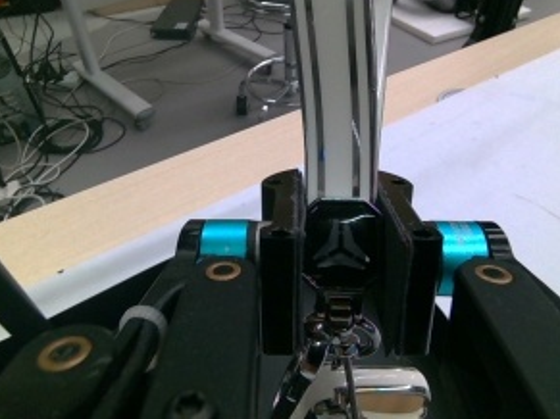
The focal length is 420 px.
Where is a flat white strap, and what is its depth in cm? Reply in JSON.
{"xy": [345, 73], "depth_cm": 9.5}
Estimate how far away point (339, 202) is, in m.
0.096
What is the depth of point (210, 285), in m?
0.067
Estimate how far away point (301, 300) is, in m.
0.081
